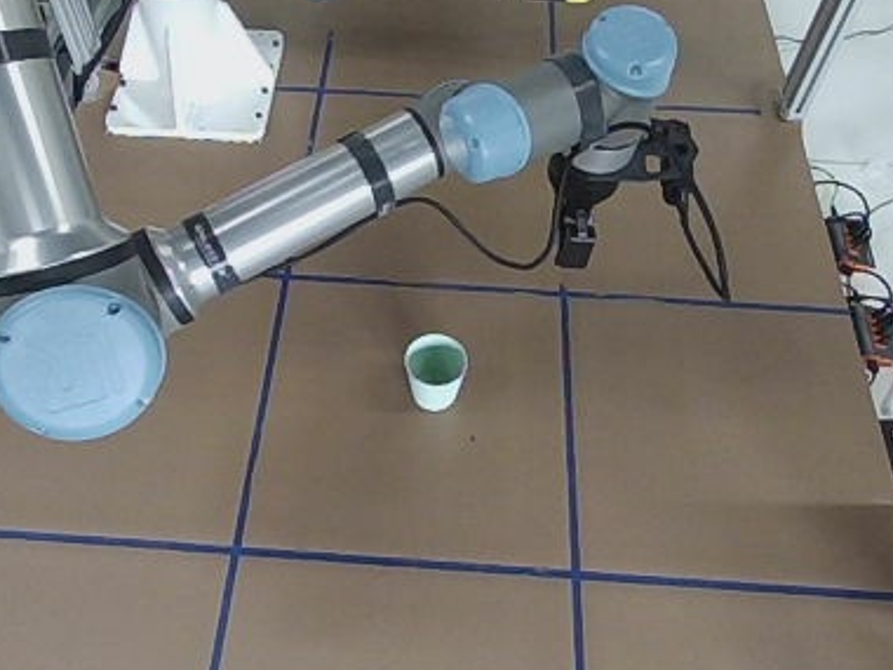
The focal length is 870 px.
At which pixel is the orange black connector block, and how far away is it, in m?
(873, 304), 1.295 m
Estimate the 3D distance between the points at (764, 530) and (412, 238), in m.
0.614
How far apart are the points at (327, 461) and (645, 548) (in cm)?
39.6
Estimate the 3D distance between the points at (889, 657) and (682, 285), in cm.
52.6
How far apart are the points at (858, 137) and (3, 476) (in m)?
1.501
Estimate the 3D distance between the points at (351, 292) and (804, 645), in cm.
70.9
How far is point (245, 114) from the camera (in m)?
1.432
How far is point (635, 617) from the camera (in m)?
0.981
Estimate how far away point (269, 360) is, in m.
1.174
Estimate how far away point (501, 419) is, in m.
1.122
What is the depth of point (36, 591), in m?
0.996
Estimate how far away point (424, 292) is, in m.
1.236
